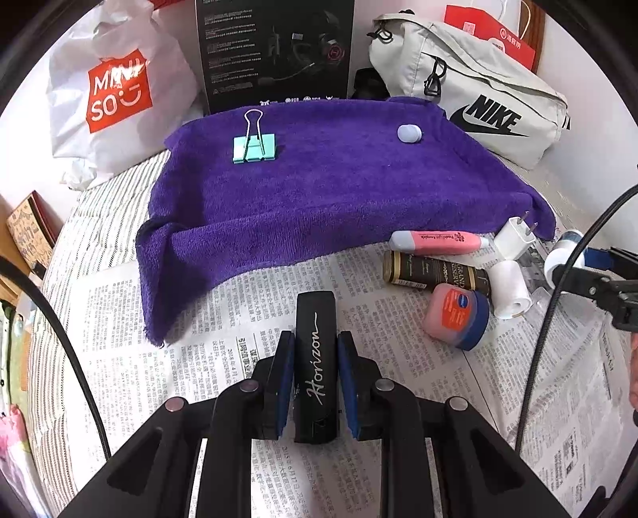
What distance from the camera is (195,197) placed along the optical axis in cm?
17.6

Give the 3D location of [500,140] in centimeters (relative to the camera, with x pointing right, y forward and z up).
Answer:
(29.1, 25.6, 21.5)

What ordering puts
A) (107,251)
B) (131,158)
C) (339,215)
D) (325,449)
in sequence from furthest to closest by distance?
(131,158), (107,251), (339,215), (325,449)

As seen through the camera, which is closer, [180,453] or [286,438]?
[180,453]

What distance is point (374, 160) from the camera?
0.218m

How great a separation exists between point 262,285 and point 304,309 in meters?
0.035

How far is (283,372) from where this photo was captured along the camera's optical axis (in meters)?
0.085

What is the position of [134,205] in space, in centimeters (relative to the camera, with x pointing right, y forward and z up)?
(-18.4, 19.2, 7.2)

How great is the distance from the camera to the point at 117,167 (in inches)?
8.62

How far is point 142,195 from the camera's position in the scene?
0.659 feet

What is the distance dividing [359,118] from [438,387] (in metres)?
0.300

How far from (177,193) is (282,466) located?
0.186m

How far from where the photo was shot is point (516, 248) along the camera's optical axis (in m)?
0.150

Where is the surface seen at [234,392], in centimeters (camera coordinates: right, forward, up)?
(-2.6, 7.0, -3.7)

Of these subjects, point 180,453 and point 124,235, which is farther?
point 124,235

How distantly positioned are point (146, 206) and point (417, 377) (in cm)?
26.3

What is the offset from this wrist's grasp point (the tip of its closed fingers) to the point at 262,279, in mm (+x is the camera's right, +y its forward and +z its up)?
(-32, 17, 33)

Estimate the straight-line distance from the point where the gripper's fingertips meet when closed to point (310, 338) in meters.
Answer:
0.016

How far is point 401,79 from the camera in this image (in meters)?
0.258

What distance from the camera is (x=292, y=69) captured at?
0.247m

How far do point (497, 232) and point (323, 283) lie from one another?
17.4cm

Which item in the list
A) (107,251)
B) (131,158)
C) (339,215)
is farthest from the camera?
(131,158)

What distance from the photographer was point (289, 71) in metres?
0.249

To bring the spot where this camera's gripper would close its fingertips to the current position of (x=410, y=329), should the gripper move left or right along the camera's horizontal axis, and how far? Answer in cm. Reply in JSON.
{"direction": "right", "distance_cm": 5.5}

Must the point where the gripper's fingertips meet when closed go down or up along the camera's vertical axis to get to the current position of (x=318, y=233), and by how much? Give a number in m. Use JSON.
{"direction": "up", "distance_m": 0.059}

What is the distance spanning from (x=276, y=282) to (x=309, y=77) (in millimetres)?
312

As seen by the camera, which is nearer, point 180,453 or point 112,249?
point 180,453
